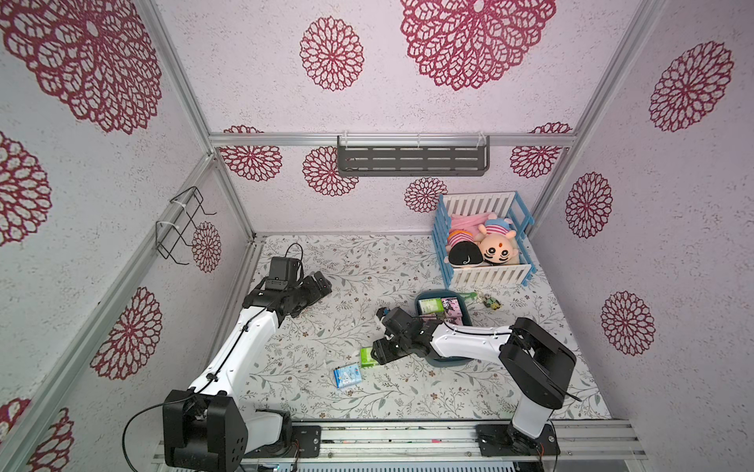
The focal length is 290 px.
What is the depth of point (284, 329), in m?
0.96
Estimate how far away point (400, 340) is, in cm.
75.8
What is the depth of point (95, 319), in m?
0.57
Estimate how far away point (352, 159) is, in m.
1.03
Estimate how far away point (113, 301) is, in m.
0.59
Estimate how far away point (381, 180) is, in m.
1.10
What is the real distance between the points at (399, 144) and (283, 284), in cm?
60.1
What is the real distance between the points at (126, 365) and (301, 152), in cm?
76.5
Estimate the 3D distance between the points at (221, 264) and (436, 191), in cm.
85.2
